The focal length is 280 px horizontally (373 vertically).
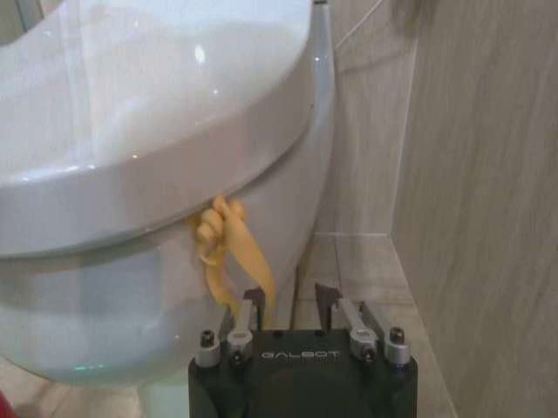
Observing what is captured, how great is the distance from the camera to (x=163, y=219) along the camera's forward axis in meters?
0.171

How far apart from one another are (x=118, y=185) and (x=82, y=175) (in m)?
0.019

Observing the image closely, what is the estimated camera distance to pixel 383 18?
67.7 cm

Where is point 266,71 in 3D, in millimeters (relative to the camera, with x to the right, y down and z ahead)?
(-15, -88, 237)

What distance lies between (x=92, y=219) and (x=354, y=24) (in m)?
0.686

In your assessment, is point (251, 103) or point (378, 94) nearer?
point (251, 103)

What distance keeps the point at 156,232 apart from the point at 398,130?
2.340ft

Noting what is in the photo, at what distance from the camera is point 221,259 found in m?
0.204

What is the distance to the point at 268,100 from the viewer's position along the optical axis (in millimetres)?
222

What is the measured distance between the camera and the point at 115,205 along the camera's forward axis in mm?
174

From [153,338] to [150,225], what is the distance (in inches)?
2.46

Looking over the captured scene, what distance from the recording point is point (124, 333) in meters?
0.182

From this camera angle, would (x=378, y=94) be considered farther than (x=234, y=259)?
Yes

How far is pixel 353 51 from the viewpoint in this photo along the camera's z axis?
2.331ft

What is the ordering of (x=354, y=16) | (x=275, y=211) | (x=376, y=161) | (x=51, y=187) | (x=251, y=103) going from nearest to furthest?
(x=51, y=187) < (x=251, y=103) < (x=275, y=211) < (x=354, y=16) < (x=376, y=161)

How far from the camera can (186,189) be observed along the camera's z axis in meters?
0.191

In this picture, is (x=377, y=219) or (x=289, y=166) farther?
(x=377, y=219)

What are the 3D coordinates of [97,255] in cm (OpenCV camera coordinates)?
(-10.7, 1.9, 16.2)

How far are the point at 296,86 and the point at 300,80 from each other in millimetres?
11

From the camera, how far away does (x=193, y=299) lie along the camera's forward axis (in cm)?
19.9

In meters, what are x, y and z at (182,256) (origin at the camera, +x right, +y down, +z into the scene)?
(-0.067, 0.022, 0.189)

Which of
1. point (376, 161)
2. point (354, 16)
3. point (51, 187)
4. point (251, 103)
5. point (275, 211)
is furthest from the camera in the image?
point (376, 161)

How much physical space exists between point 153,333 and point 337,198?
2.288 ft
